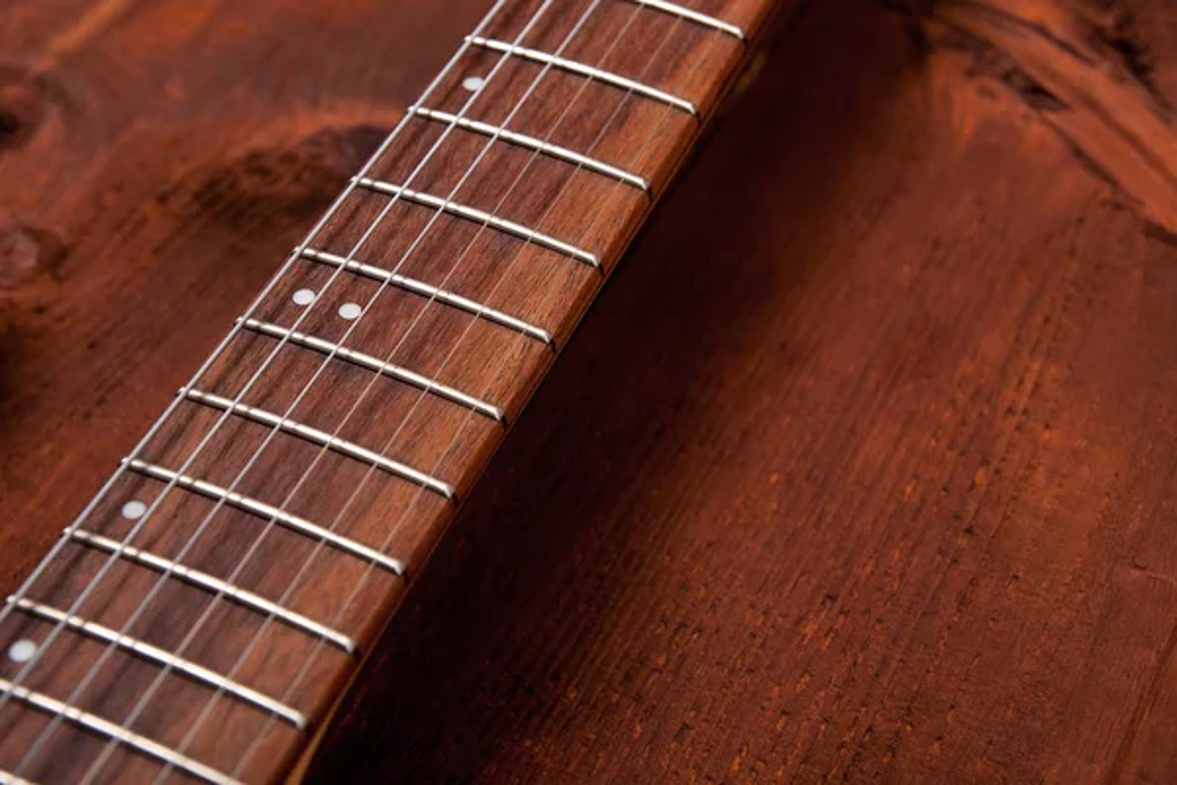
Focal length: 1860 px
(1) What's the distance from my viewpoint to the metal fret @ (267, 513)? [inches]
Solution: Depth: 12 inches.
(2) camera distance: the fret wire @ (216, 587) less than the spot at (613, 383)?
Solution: yes
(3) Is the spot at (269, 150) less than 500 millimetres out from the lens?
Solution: yes
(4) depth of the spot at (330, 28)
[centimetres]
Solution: 39 centimetres, roughly.
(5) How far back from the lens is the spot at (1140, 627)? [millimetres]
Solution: It's 326 millimetres away.
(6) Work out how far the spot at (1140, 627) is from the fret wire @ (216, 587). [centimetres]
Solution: I get 16 centimetres.
